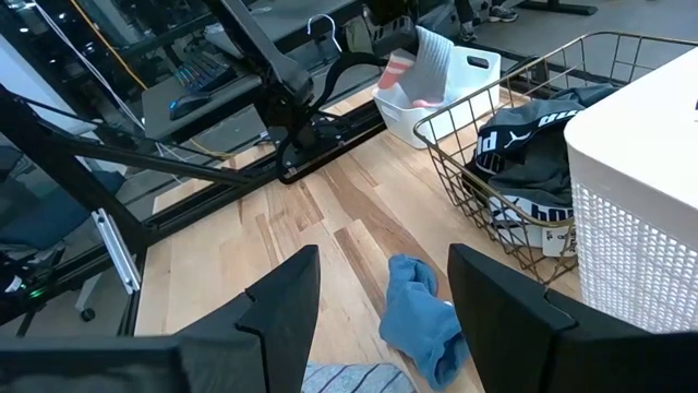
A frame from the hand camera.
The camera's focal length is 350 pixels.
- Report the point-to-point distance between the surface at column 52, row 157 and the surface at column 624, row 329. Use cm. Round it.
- About 70 centimeters, straight-line.
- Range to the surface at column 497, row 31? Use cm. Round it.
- It's roughly 304 centimeters from the lens.
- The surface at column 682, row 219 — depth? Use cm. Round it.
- I'd say 14 centimeters.
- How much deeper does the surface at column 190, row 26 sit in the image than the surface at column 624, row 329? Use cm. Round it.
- By about 299 centimeters.
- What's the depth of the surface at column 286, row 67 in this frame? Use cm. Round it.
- Its depth is about 60 centimeters.
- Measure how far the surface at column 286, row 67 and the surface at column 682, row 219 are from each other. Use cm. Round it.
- It comes to 57 centimeters.
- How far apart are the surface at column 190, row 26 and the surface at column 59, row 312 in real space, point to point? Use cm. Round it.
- Roughly 239 centimeters.
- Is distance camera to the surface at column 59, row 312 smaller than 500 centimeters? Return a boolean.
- True
